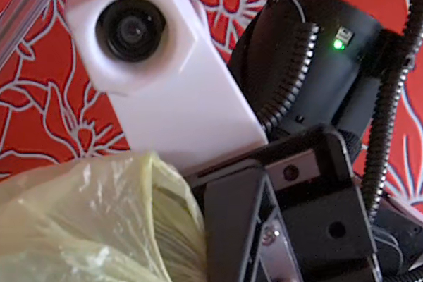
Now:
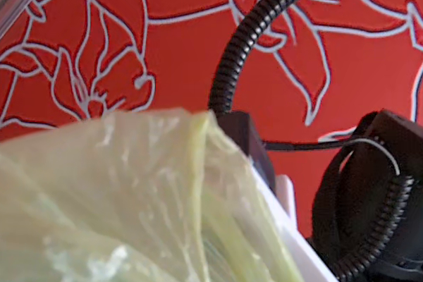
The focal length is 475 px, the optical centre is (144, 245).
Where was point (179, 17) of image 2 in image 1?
hidden
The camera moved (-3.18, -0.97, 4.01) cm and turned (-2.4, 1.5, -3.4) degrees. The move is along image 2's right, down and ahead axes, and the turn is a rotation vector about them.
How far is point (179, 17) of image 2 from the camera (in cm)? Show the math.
Match in image 1: hidden, so can't triangulate
Depth ≈ 67.1 cm
